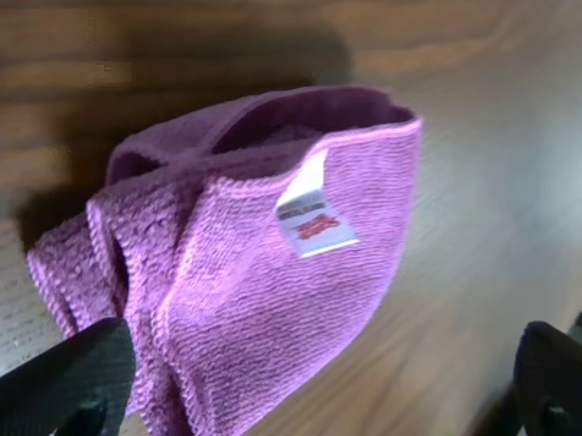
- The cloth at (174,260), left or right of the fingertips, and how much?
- 4.0cm left
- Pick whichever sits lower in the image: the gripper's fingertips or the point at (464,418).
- the point at (464,418)
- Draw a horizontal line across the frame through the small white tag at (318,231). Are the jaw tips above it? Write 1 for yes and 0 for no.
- 0
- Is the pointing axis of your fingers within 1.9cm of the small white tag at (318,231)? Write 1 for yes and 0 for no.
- 1
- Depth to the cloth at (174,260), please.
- 13.1cm
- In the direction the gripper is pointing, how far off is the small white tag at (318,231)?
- 5.4cm
